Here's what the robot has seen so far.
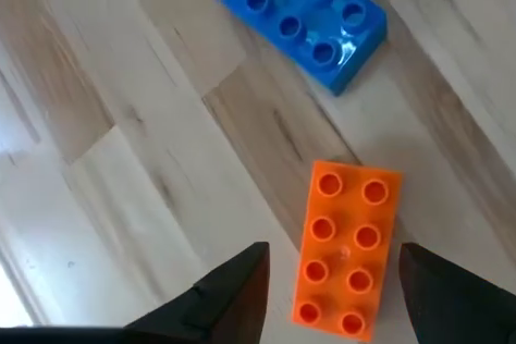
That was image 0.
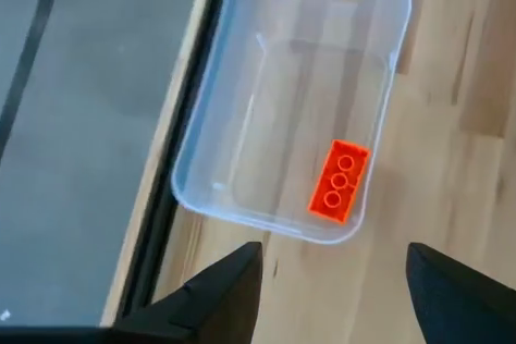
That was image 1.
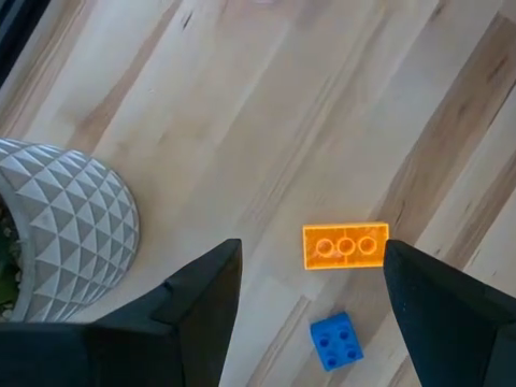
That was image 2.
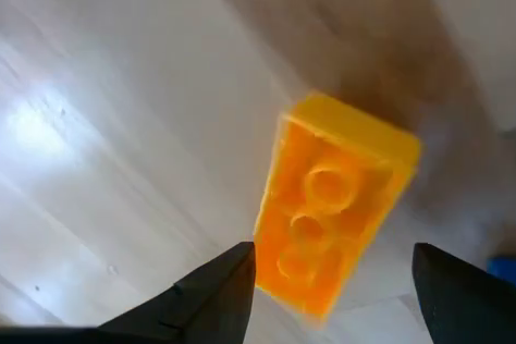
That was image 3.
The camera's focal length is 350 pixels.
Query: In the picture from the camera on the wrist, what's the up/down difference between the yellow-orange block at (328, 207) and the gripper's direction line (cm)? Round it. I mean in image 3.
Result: up: 2
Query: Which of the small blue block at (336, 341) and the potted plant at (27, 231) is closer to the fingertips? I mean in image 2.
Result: potted plant
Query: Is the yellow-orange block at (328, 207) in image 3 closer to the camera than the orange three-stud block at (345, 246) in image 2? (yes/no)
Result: yes
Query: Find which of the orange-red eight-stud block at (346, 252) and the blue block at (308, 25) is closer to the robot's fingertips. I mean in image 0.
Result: orange-red eight-stud block
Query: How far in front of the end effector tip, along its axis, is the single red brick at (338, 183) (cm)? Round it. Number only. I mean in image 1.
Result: 18
